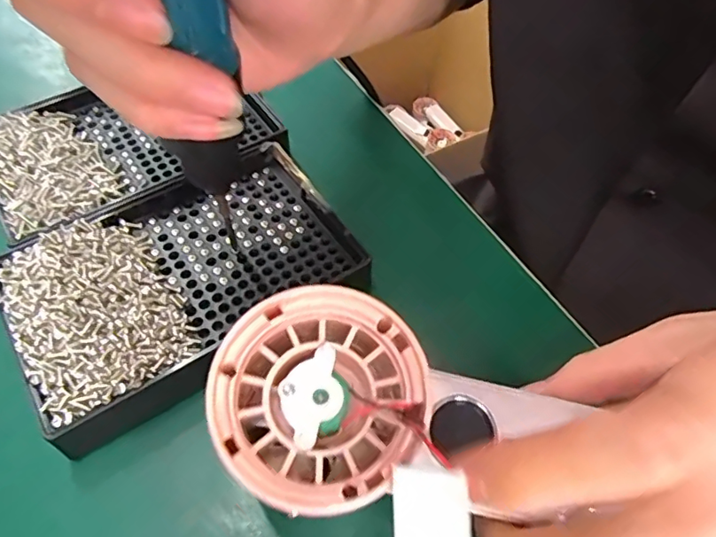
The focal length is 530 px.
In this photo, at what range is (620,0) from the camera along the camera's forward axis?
218 mm

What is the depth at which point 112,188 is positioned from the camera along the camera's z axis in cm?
24.7

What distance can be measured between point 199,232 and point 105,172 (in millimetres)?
59

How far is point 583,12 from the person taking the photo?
0.233 meters

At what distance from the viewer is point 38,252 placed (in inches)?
8.43

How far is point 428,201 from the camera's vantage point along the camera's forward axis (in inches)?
11.37

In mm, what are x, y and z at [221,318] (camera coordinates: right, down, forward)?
(-55, 20, 215)

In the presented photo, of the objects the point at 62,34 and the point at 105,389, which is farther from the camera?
the point at 105,389

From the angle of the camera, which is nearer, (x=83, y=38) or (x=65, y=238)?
(x=83, y=38)

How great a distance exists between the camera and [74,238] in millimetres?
218

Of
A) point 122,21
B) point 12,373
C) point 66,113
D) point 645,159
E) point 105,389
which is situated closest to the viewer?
point 122,21

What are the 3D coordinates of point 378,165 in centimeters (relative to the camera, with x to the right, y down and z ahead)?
(1.2, -5.8, 29.8)

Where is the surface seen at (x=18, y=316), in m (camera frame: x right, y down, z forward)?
(-0.127, 0.018, 0.198)

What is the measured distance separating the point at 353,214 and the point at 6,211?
16.3cm

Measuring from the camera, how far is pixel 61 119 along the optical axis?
27.4 cm

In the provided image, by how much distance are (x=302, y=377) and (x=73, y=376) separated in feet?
0.287

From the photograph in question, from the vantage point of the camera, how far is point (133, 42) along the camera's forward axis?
4.93 inches

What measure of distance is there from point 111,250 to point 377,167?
0.478 feet

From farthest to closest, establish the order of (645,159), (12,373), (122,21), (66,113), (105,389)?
(66,113) > (645,159) > (12,373) > (105,389) > (122,21)

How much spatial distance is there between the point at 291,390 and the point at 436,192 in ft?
0.539

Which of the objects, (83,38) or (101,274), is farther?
(101,274)

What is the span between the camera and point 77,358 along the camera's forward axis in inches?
7.42

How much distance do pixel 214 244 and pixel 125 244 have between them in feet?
0.122
